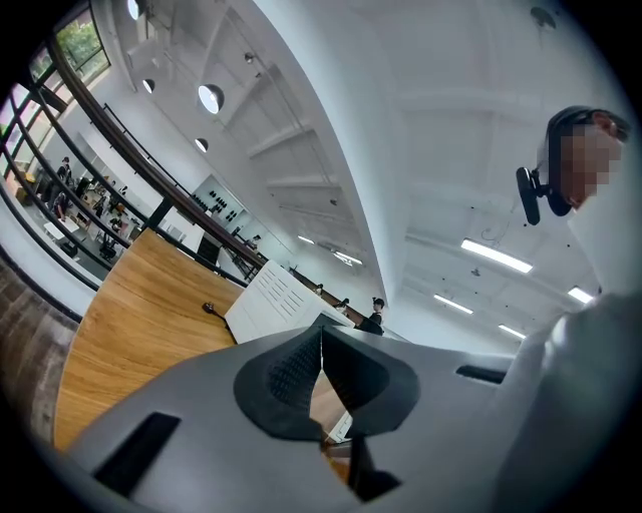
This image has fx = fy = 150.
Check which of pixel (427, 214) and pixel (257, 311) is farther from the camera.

Pixel (427, 214).

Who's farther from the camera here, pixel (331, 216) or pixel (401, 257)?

Pixel (331, 216).

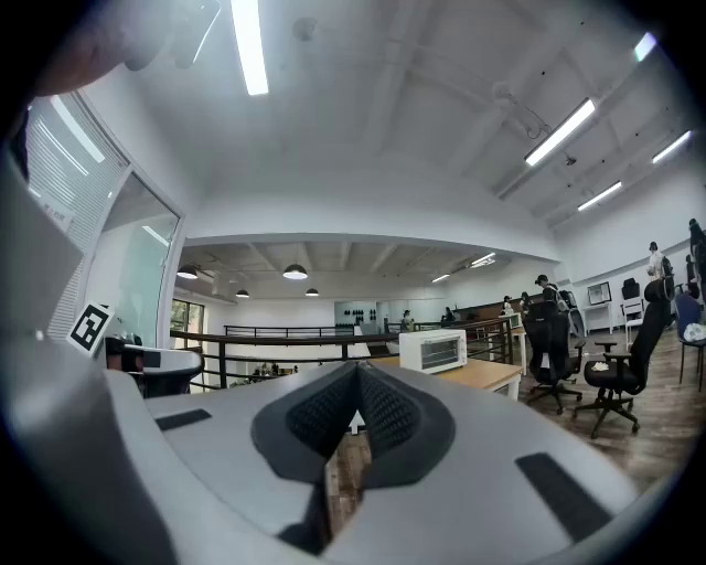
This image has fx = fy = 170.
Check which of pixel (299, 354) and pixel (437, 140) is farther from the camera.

Pixel (299, 354).

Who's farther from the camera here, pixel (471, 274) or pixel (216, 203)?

Pixel (471, 274).

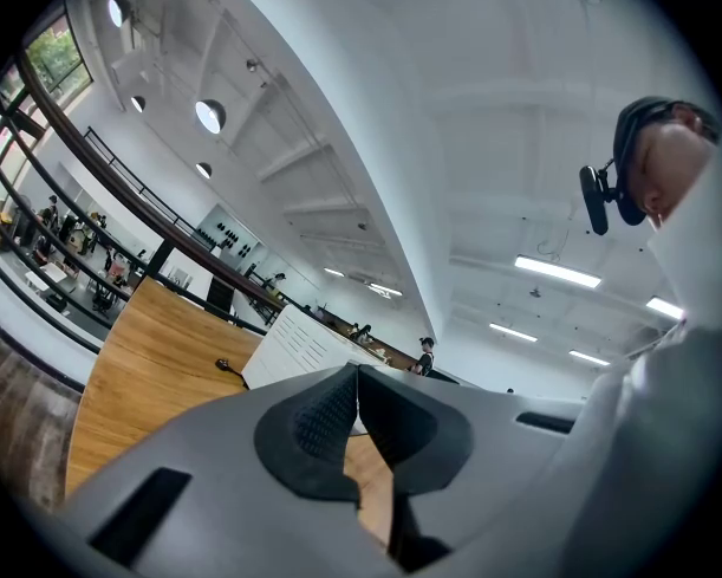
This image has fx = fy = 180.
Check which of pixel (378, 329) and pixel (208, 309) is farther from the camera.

Pixel (378, 329).

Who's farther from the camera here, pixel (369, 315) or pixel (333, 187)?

Pixel (369, 315).

